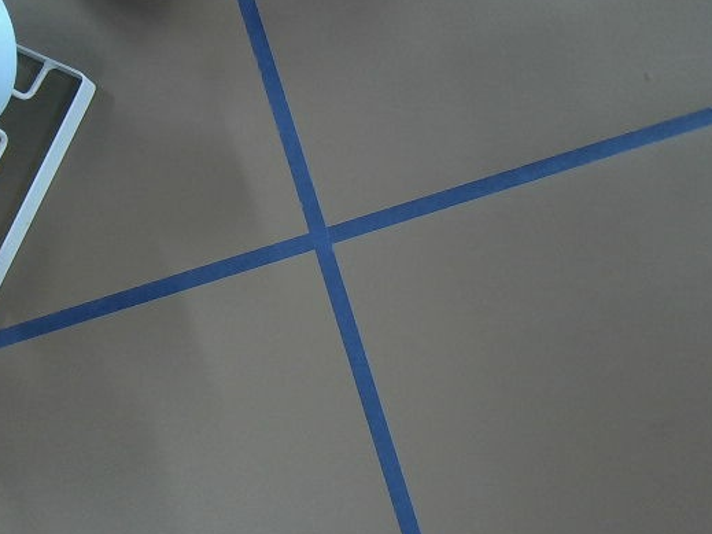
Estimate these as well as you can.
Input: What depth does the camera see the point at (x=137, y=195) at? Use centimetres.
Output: About 36.5 centimetres
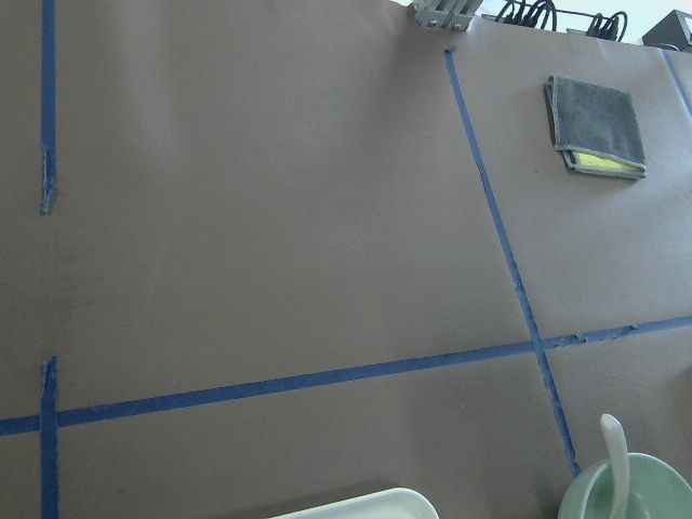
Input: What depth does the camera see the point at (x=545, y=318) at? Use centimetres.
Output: About 48.8 centimetres
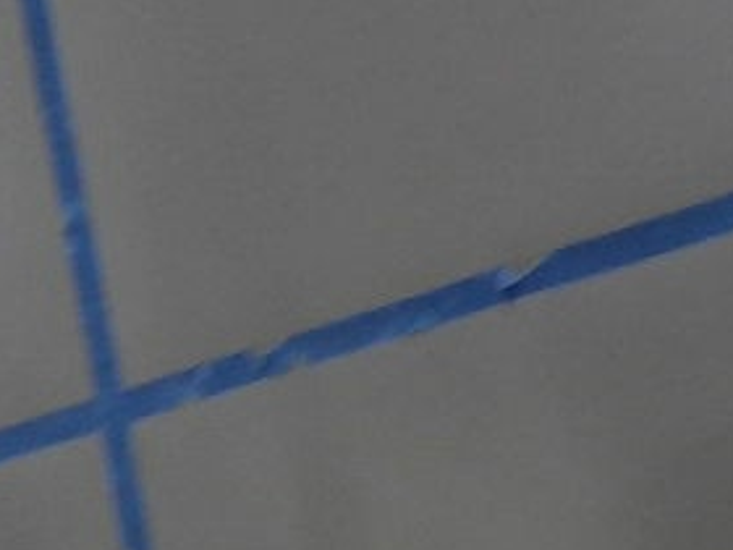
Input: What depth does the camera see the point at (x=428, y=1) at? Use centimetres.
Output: About 33.9 centimetres
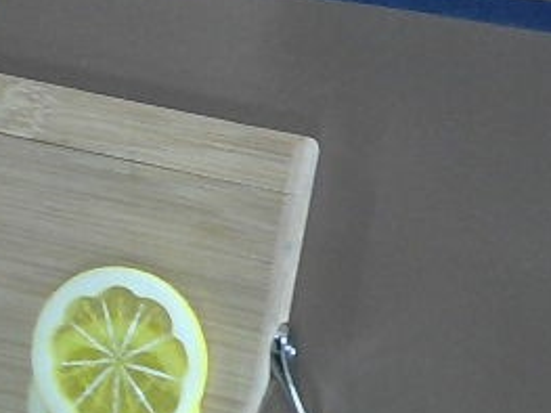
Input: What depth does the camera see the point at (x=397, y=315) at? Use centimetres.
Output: About 32.0 centimetres
